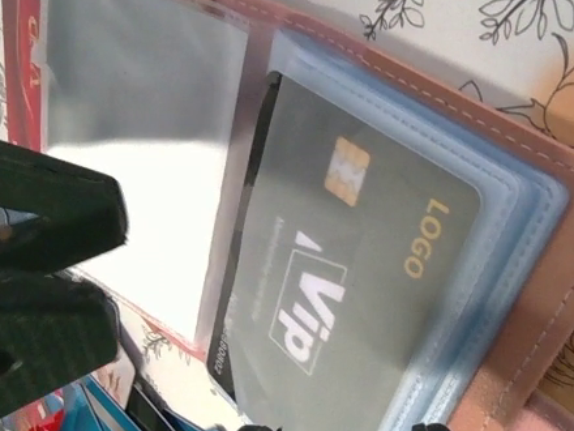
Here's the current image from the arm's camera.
[request] dist the point at (26, 47) to the point at (5, 20)? Report lengths in centimeters.
[reply] 2.3 cm
[request] dist the point at (60, 365) to the point at (206, 231)? Report lengths in centimeters.
[reply] 5.6 cm
[request] dist the point at (162, 263) to the point at (485, 408)? Report lengths in centimeters.
[reply] 10.0 cm
[request] What depth does the camera see the point at (485, 408) at? Report lengths in centimeters.
[reply] 9.8 cm
